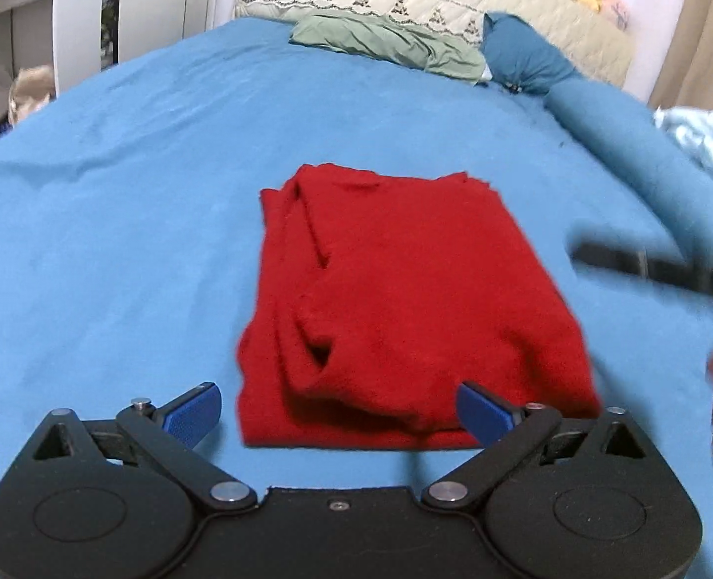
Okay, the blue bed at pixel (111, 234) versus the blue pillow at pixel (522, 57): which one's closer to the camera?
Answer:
The blue bed.
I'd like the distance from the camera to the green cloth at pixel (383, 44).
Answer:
93.9 cm.
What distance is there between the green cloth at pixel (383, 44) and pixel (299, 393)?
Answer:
111.5 cm.
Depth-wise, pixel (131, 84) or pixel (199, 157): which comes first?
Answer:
Pixel (199, 157).
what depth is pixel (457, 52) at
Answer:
96.9 cm.
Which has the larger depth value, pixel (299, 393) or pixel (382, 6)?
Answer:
Pixel (382, 6).
